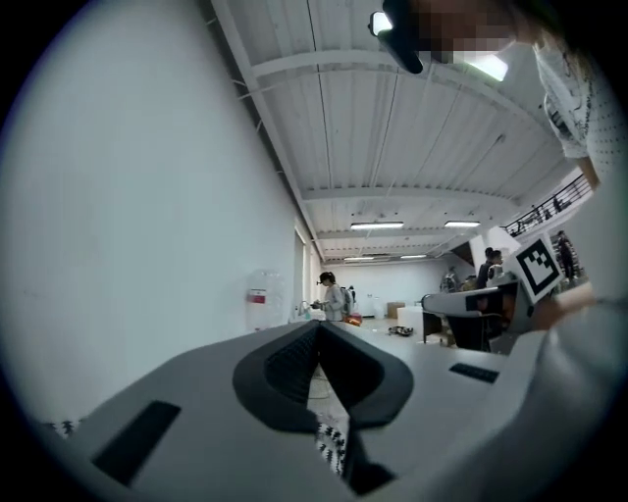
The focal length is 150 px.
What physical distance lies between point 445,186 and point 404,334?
3.428m

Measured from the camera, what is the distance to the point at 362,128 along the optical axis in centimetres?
138.0

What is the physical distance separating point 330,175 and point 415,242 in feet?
12.687

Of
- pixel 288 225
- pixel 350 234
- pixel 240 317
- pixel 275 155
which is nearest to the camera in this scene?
pixel 240 317

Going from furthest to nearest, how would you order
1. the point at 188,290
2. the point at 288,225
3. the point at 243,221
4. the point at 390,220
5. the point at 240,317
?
1. the point at 390,220
2. the point at 288,225
3. the point at 243,221
4. the point at 240,317
5. the point at 188,290

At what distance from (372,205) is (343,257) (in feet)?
7.326

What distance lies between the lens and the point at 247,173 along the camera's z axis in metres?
1.146

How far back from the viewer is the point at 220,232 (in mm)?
841

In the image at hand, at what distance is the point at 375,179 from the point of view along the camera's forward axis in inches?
86.36

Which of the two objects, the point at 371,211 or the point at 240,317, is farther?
the point at 371,211

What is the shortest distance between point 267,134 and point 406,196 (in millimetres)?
2317

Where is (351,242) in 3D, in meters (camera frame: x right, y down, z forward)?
(1.099, -0.279, 4.547)

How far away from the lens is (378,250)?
4634 mm

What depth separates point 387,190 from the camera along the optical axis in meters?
2.294

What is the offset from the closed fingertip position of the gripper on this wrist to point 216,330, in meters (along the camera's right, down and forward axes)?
(-0.600, 0.417, 0.609)

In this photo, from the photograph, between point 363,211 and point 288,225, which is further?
point 363,211

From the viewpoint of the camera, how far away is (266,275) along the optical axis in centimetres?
108.5

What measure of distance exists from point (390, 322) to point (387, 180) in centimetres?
431.5

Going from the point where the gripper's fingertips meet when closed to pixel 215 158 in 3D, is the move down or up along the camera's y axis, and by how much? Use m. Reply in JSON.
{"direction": "up", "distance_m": 0.655}

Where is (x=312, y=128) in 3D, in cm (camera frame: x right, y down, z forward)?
(-4.6, -140.3, 140.9)

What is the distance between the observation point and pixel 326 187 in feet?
7.974

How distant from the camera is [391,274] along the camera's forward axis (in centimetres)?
474.6

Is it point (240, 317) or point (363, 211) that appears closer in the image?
point (240, 317)

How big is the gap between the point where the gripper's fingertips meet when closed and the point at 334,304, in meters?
2.195

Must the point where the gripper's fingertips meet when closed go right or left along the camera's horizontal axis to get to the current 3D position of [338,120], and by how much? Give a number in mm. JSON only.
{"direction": "right", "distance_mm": 227}

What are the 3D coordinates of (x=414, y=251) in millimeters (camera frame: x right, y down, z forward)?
(3240, -4, 4394)

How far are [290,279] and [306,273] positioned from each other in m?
1.733
